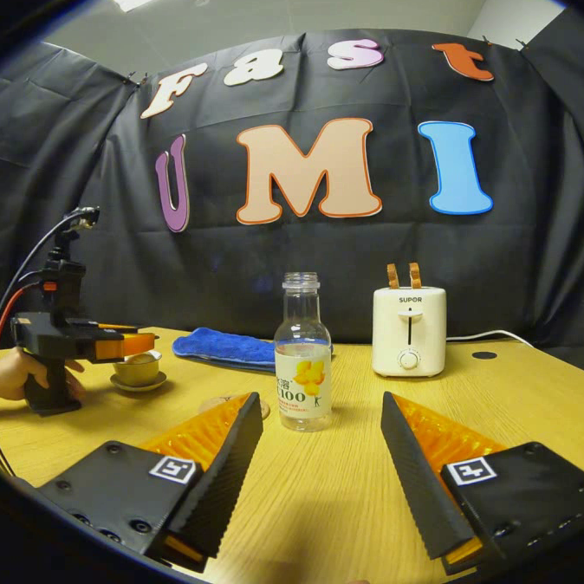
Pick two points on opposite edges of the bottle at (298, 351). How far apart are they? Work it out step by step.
Physical size ~ 5.9 cm
Opposite edges: (275, 351), (332, 351)
Apparent size = 332 - 275 = 57 px
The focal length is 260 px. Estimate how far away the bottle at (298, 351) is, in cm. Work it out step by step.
Distance from the camera = focal length * physical size / apparent size = 260 * 5.9 / 57 = 26.9 cm
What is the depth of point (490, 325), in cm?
57.9
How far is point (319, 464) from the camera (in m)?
0.19
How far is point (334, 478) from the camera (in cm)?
17.0
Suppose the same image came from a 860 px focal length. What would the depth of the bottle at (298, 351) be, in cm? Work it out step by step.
Distance from the camera = focal length * physical size / apparent size = 860 * 5.9 / 57 = 89.0 cm
